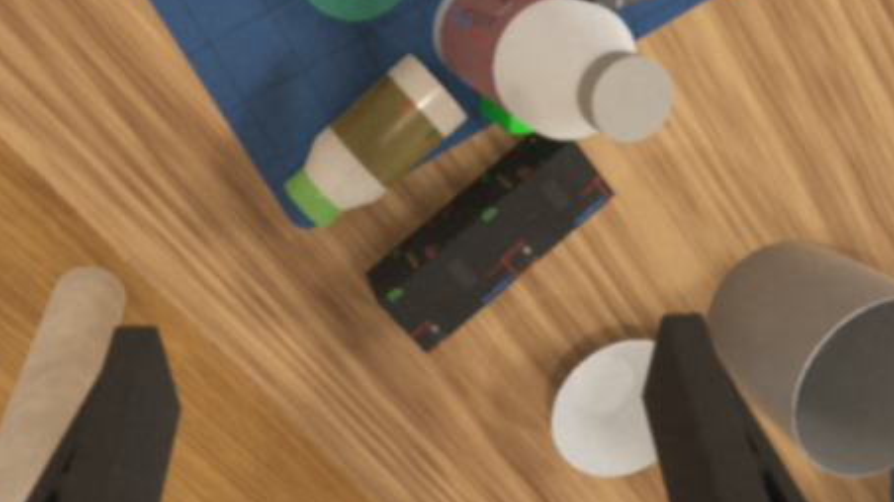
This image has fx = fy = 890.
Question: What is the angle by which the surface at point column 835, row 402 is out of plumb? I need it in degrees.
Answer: 4 degrees.

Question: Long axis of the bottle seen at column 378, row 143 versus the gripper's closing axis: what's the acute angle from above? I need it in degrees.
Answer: 40 degrees.

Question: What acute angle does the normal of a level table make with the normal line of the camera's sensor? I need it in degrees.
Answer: 26 degrees.

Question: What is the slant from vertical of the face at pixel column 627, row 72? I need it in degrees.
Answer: 89 degrees.

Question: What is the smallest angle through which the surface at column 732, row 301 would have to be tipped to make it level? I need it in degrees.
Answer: 84 degrees.

